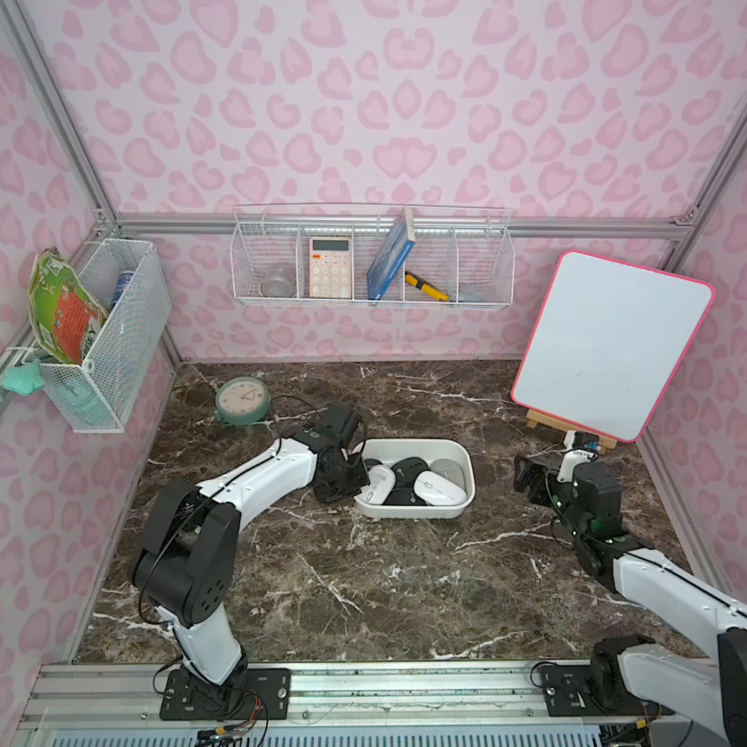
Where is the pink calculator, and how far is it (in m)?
(330, 256), 0.962 m
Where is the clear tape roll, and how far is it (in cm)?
(273, 286), 99.6 cm
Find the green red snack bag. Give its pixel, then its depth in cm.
(66, 317), 76.4 cm
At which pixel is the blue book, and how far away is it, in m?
(384, 268), 0.929 m
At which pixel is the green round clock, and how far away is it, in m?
(241, 401), 1.117 m
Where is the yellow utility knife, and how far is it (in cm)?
(425, 287), 98.8 cm
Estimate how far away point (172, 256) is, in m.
1.045
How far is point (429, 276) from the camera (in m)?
1.072
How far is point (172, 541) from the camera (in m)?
0.520
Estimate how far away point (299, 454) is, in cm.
63.3
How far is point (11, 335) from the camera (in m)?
0.720
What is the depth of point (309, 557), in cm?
90.0
